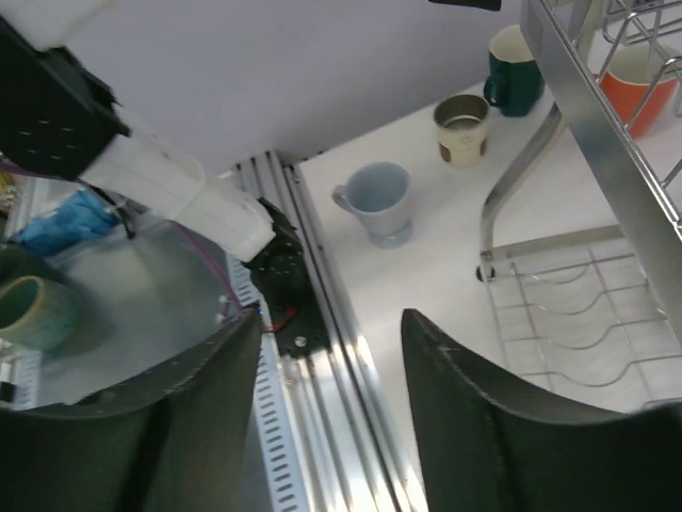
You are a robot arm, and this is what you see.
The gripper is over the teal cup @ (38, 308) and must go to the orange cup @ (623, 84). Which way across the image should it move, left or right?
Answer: Right.
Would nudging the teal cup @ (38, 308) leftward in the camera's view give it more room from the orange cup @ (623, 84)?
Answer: Yes.
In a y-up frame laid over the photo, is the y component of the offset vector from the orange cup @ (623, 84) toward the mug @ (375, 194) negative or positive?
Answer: Negative.
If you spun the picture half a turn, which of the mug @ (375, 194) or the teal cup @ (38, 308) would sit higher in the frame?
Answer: The teal cup.
